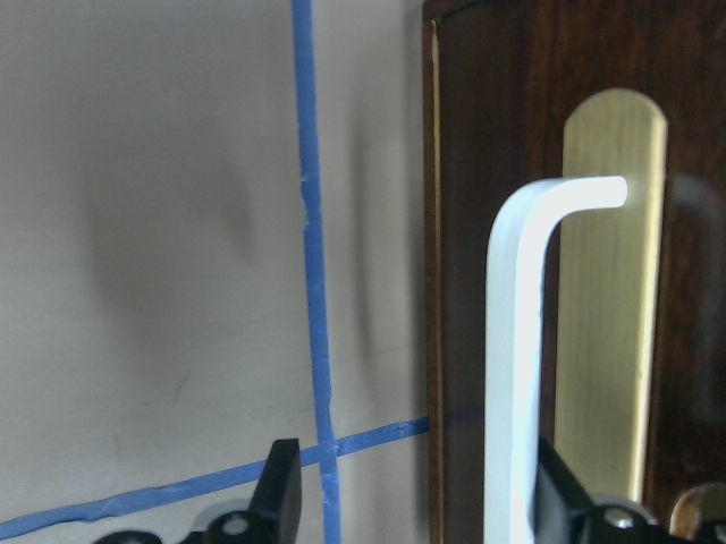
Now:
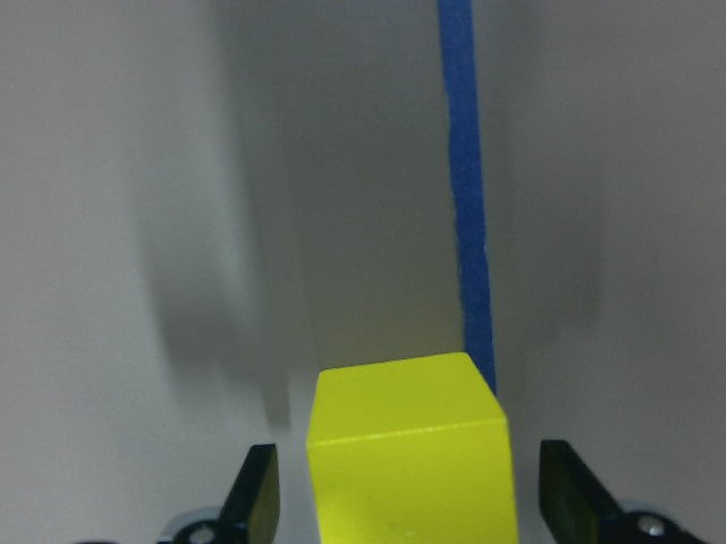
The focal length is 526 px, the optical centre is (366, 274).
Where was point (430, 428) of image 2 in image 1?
out of view
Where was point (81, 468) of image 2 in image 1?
out of view
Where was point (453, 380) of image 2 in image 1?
out of view
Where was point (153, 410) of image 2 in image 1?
out of view
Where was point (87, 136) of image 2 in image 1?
out of view
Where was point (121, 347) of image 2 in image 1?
out of view
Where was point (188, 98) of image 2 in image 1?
out of view
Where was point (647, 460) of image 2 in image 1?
out of view
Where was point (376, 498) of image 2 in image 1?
out of view
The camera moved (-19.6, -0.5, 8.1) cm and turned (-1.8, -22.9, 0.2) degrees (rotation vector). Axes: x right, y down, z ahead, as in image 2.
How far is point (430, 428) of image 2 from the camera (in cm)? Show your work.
Same point in image 1: out of view, so can't triangulate
Depth ≈ 12.8 cm
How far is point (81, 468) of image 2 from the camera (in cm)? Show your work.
Same point in image 1: out of view, so can't triangulate
Depth ≈ 18.0 cm
